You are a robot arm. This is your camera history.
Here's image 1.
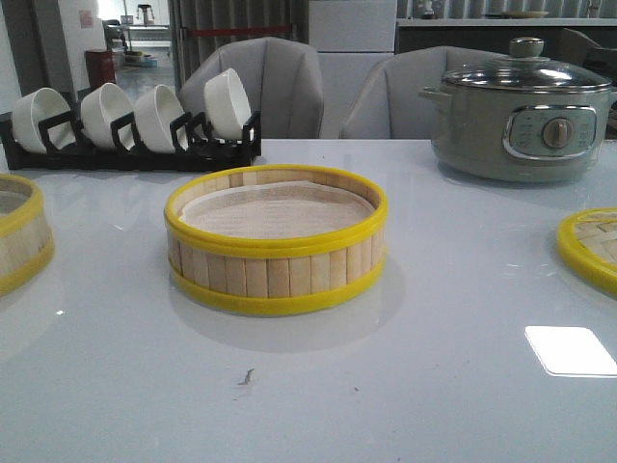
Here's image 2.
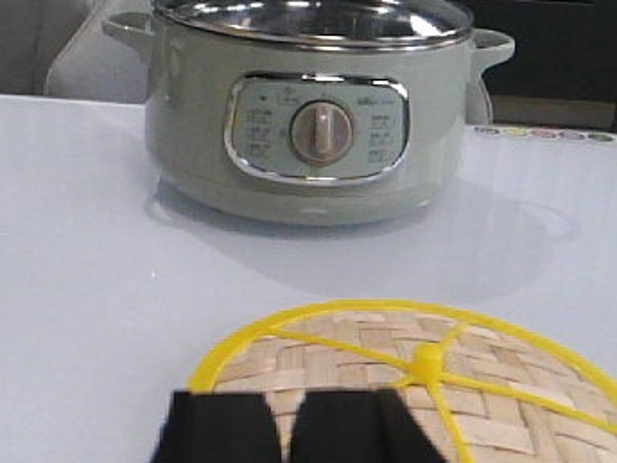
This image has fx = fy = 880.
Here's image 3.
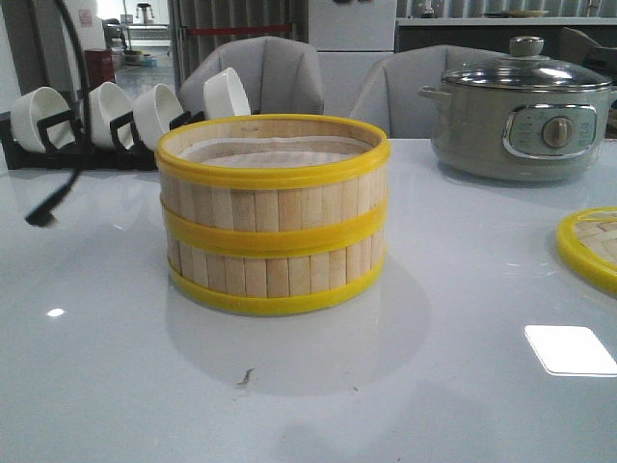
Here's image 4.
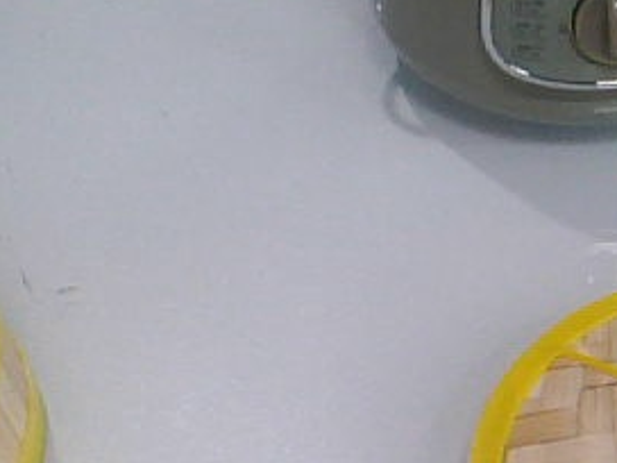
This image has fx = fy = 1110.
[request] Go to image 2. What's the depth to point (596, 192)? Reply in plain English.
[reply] Its depth is about 75.0 cm.
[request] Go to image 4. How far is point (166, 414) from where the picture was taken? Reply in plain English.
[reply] Close to 49.1 cm.
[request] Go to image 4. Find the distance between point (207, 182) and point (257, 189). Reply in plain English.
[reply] It comes to 2.8 cm.
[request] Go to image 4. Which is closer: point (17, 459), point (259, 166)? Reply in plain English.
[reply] That's point (17, 459).
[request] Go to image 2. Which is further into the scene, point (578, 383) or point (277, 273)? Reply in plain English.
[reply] point (277, 273)
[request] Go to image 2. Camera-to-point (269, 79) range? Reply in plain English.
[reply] I'd say 55.8 cm.
